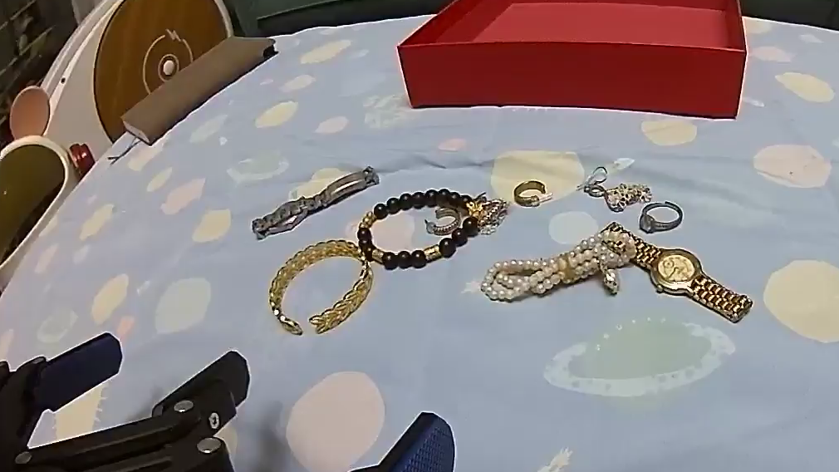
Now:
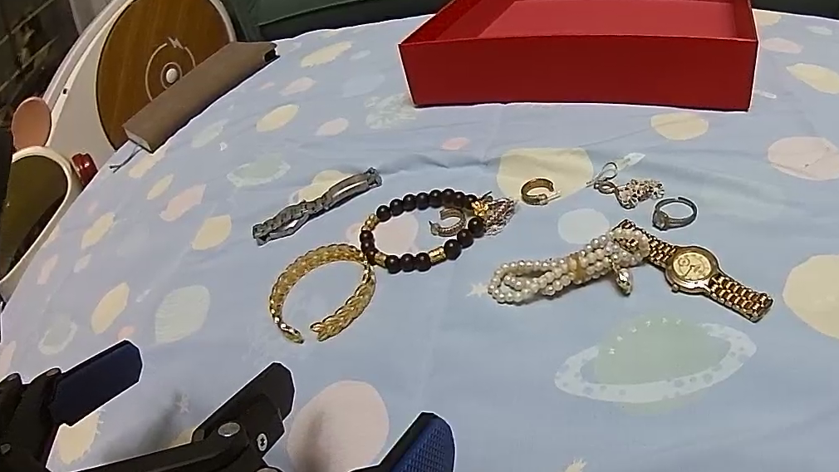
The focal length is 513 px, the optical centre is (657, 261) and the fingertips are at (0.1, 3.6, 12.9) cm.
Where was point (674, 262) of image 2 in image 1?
[659, 264]
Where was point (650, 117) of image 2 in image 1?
[641, 123]
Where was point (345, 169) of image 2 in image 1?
[343, 167]
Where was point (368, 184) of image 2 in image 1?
[366, 183]
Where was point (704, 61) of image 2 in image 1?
[695, 70]
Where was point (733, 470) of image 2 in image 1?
[714, 463]
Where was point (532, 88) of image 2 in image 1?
[526, 92]
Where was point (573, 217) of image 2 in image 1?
[564, 219]
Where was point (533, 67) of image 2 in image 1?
[528, 72]
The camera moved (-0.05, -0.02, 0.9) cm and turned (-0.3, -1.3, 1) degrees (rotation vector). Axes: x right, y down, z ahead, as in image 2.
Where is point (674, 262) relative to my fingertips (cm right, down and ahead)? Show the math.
In image 1: (659, 264)
Lens distortion: small
Corrected for the turn = (659, 264) rotated by (0.3, 1.3, -1) degrees = (671, 261)
Disparity in x = 671 − 674 = -3 px, too small to triangulate
Depth ≈ 21.8 cm
Right of the camera = (x − centre x) × depth ÷ focal length = (674 − 657) × 21.8 ÷ 513 = 0.7 cm
Down from the camera = (y − centre y) × depth ÷ focal length = (262 − 261) × 21.8 ÷ 513 = 0.0 cm
From the fingertips = (right, down, depth) − fingertips = (0.7, 0.0, 21.8) − (0.1, 3.6, 12.9) = (0.6, -3.6, 8.9) cm
Between the fingers? no
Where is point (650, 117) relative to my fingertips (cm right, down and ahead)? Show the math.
In image 1: (641, 123)
Lens distortion: small
Corrected for the turn = (641, 123) rotated by (0.3, 1.3, -1) degrees = (650, 120)
Disparity in y = 120 − 117 = 3 px, too small to triangulate
Depth ≈ 30.8 cm
Right of the camera ≈ -0.4 cm
Down from the camera ≈ -8.9 cm
From the fingertips = (right, down, depth) − fingertips = (-0.4, -8.9, 30.8) − (0.1, 3.6, 12.9) = (-0.5, -12.5, 17.9) cm
Between the fingers? no
